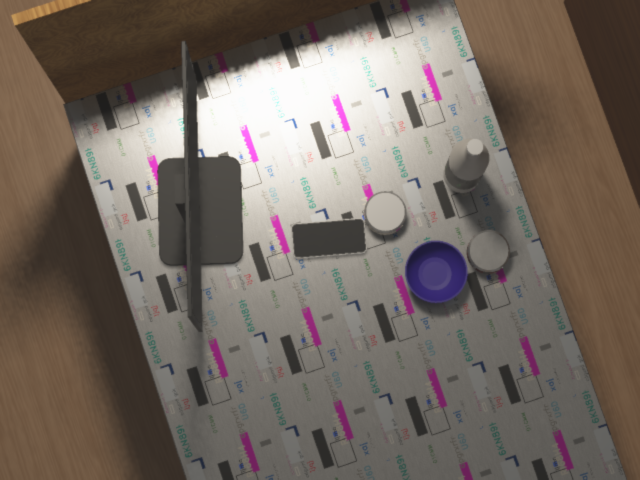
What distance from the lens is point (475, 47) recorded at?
4.37 metres

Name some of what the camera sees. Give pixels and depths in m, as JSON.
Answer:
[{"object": "phone", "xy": [328, 238], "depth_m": 3.645}, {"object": "bottle", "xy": [466, 165], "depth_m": 3.450}]

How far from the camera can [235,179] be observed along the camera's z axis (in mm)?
3659

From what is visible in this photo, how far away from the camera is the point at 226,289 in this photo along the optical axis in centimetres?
363.8

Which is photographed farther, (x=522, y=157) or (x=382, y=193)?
(x=522, y=157)

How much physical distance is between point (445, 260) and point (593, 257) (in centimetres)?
77.1

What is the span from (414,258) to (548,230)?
30.48 inches

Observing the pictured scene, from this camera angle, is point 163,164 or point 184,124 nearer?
point 184,124

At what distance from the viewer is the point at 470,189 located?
11.951ft

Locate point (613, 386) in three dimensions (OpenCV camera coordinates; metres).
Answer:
(0.691, 0.345, 4.261)

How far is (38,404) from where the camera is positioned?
13.947 feet

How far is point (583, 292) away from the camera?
168.94 inches

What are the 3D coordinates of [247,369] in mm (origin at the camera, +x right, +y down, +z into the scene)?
(-145, 259, 3617)

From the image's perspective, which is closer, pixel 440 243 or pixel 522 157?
pixel 440 243

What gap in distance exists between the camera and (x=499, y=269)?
11.861 feet

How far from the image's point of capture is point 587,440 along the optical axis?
3600 mm

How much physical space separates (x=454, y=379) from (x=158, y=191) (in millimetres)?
705

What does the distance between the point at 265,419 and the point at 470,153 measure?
68.8 cm
